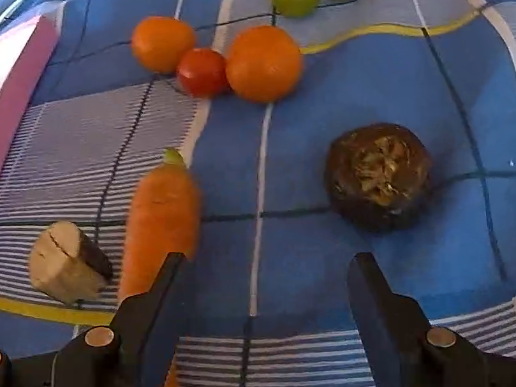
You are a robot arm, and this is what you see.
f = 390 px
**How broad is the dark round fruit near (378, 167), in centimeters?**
It measures about 3.8 centimeters.

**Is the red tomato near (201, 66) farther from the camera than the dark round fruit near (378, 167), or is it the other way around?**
The red tomato.

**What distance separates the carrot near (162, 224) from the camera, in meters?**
0.139 meters or so.

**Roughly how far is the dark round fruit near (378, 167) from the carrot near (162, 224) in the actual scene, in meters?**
My estimate is 0.080 meters.

